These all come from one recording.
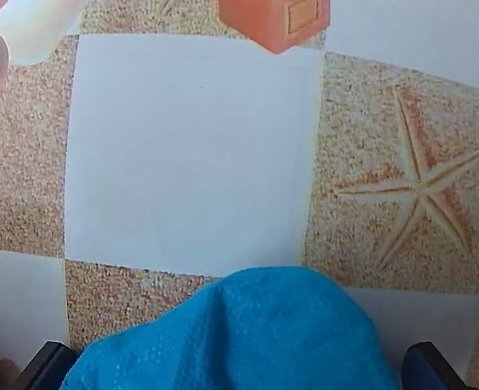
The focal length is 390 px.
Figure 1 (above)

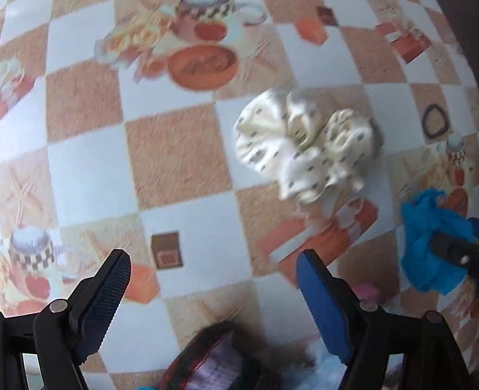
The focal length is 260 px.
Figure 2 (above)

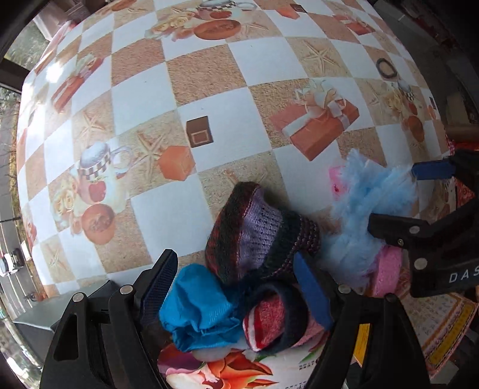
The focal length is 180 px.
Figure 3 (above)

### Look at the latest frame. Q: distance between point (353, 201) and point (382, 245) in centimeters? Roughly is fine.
approx. 4 cm

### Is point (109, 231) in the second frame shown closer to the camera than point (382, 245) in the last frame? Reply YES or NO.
NO

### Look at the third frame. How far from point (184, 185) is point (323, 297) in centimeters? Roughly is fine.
approx. 13 cm

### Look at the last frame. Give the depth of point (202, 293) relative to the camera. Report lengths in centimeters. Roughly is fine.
approx. 11 cm

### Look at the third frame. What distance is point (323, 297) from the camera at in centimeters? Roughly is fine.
approx. 7 cm

